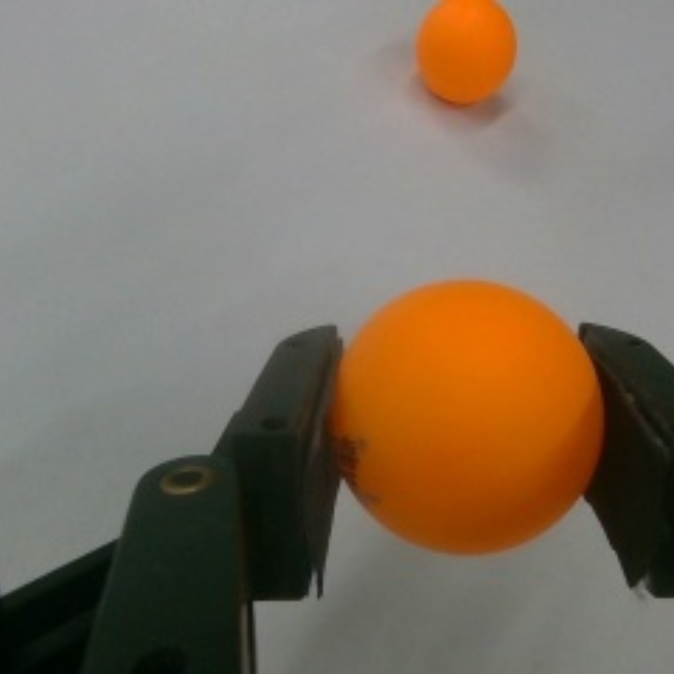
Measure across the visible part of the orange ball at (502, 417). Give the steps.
True size ≈ 3.3 cm
Opposite edges: (332, 417), (602, 417)
Size in pixels = 602 - 332 = 270 px
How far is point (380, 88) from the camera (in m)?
0.249
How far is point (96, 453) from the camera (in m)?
0.153
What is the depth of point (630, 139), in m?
0.268
